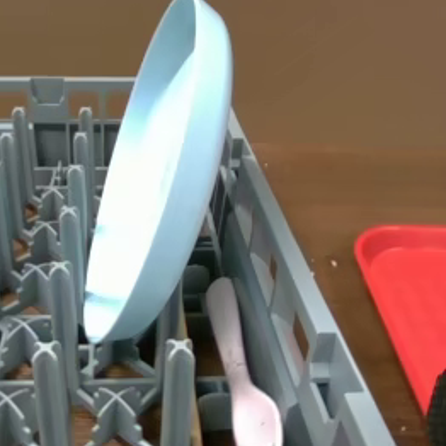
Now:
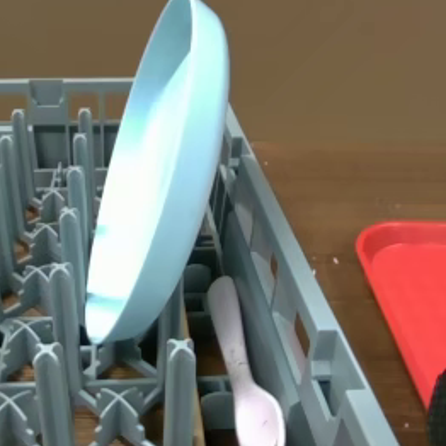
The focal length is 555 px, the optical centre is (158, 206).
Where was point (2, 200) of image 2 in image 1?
[2, 197]
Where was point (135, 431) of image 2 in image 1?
[132, 431]
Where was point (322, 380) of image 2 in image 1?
[321, 382]
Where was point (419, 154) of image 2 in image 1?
[419, 157]
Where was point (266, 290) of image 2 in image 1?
[265, 291]
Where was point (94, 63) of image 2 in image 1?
[95, 62]
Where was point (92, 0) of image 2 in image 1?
out of view
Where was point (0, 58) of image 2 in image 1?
[2, 56]
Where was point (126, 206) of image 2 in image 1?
[126, 206]
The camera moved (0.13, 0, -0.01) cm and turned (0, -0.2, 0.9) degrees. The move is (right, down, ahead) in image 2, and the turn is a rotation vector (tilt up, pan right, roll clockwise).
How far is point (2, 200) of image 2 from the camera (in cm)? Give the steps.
Same point in image 1: (2, 197)
Lens distortion: small
Without the rotation = (2, 197) rotated by (0, 0.2, -0.9) degrees = (4, 199)
Shift in x = 4 - 2 = 2 px, too small to triangulate
Depth by eye ≈ 35.3 cm
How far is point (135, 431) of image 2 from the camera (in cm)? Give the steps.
Same point in image 1: (132, 431)
Lens distortion: small
Without the rotation = (132, 431) rotated by (0, 0.2, -0.9) degrees = (137, 431)
Shift in x = 137 - 135 = 2 px, too small to triangulate
Depth by eye ≈ 26.2 cm
